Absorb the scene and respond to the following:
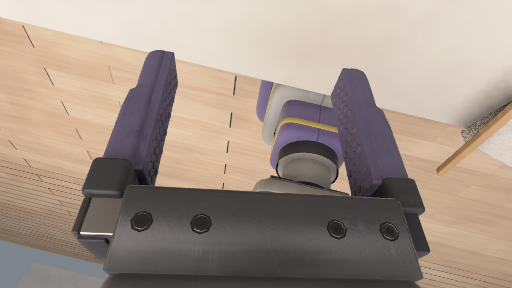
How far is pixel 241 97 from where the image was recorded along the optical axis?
1433 mm

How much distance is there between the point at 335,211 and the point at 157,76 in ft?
0.253

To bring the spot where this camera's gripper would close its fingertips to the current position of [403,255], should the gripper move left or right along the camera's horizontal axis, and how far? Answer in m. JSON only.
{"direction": "right", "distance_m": 0.033}

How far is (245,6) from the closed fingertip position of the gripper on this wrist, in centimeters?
21.3

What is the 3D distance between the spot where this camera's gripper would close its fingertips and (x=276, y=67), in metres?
0.240

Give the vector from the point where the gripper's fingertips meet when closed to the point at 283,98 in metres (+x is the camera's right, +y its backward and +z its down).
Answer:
(0.054, -0.462, -0.061)

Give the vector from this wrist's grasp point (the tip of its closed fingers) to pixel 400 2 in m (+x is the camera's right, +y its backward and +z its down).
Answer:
(0.135, -0.150, -0.103)

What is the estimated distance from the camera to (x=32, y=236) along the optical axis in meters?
4.208

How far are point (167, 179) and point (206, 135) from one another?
691 mm

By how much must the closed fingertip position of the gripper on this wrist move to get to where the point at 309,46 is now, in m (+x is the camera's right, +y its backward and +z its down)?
(0.059, -0.201, -0.079)

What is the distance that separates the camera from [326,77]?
13.98 inches

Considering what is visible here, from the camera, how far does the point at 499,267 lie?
2.300 m

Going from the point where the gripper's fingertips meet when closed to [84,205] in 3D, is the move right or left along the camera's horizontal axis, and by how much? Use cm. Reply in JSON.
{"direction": "left", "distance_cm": 4.4}

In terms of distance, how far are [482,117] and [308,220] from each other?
0.394m

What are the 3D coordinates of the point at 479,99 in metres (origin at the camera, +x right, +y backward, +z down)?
(0.259, -0.340, -0.051)

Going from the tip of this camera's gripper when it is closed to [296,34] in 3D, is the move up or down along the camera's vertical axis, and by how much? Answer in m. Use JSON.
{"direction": "up", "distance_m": 0.089}

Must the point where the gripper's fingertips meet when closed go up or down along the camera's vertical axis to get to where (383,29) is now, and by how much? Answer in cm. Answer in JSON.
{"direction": "up", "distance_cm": 8.7}

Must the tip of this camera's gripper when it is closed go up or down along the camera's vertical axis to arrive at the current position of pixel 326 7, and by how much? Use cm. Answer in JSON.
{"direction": "up", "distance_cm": 10.6}

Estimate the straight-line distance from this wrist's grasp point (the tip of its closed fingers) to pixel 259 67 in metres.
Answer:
0.243

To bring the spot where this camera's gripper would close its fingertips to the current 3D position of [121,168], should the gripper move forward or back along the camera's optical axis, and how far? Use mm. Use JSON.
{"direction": "back", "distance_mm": 47}
